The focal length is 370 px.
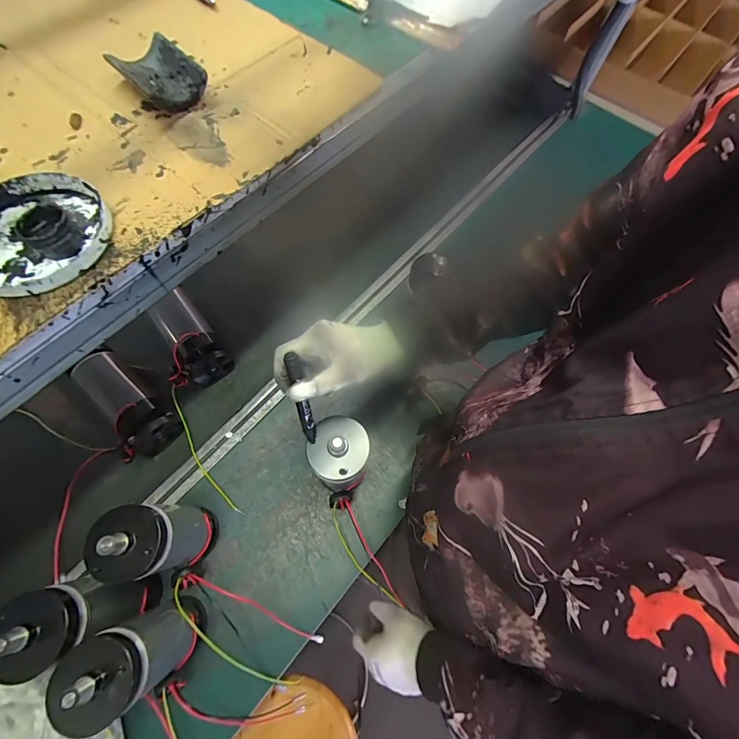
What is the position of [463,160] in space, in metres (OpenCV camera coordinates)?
(0.309, -0.685, 1.199)

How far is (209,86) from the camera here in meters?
0.40

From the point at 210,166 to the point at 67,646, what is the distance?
1.704 feet

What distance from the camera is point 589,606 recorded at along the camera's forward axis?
0.684 feet

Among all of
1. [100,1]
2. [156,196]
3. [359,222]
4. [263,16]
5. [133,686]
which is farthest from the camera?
[359,222]

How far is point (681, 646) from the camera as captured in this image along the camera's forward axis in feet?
0.52

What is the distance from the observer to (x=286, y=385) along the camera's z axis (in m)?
0.39

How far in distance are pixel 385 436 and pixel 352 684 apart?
3.245 feet

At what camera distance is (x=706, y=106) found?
0.618ft

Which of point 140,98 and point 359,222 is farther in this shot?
point 359,222

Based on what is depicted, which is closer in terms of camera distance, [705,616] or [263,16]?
[705,616]

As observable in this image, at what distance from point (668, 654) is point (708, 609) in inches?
1.14

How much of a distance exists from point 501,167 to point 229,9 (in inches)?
26.68

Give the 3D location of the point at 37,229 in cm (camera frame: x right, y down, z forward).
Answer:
(-26.8, -11.3, 29.8)

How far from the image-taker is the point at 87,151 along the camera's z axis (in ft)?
1.25

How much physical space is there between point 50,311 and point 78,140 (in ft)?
0.73

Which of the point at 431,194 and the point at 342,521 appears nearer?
the point at 342,521

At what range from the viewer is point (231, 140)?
375 mm

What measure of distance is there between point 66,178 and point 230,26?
379 millimetres

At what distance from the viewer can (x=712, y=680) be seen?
0.15 m

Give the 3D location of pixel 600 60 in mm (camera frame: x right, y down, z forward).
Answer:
(561, -749, 884)

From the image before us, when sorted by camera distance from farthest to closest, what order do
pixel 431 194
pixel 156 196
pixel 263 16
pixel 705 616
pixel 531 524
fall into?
pixel 431 194 → pixel 263 16 → pixel 156 196 → pixel 531 524 → pixel 705 616

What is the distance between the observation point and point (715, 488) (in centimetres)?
15.4
